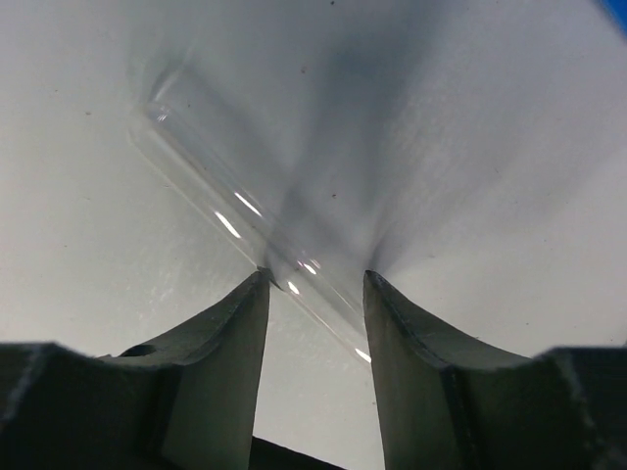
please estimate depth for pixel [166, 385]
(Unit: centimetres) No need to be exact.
5 centimetres
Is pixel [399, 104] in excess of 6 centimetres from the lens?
yes
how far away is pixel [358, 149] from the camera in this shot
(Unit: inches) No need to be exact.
5 inches
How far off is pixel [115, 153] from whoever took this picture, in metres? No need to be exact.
0.13 metres
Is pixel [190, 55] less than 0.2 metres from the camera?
yes
